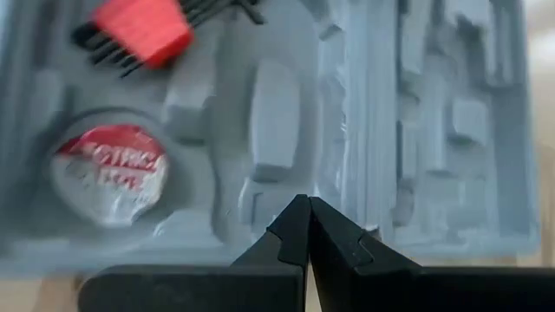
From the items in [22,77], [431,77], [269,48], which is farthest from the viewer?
[431,77]

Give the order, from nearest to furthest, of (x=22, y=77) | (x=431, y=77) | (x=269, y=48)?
(x=22, y=77)
(x=269, y=48)
(x=431, y=77)

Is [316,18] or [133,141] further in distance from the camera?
[316,18]

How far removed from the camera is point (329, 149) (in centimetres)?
12.7

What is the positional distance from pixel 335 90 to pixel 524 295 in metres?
0.10

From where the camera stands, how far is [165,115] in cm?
9.9

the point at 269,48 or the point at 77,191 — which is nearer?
the point at 77,191

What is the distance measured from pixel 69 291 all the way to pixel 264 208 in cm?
7.1

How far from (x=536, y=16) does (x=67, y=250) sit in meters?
0.36

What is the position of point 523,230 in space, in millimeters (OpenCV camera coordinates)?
(161, 47, 184)

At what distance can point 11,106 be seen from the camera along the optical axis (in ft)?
0.28

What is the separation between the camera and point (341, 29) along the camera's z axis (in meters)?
0.13

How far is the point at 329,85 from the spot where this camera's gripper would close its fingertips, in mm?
57

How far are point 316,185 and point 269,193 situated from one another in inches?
0.88

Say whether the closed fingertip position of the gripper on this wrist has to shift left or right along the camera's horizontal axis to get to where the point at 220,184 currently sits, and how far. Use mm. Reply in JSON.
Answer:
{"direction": "left", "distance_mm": 33}

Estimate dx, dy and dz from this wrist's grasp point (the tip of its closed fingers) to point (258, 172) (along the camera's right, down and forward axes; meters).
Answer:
(-0.018, -0.013, 0.001)

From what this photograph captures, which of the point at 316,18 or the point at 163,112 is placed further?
the point at 316,18

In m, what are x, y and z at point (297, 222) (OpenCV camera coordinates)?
(0.005, 0.018, 0.080)

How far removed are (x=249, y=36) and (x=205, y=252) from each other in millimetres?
89

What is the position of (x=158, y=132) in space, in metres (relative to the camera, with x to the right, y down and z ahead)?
(-0.043, -0.009, 0.098)

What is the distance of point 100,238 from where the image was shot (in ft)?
0.30

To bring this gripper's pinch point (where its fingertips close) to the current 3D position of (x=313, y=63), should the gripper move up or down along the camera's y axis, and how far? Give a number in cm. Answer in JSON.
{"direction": "up", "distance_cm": 6.2}

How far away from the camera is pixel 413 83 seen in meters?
0.15

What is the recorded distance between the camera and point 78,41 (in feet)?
0.30

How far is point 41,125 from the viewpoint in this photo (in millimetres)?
87

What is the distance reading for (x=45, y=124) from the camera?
0.287 ft
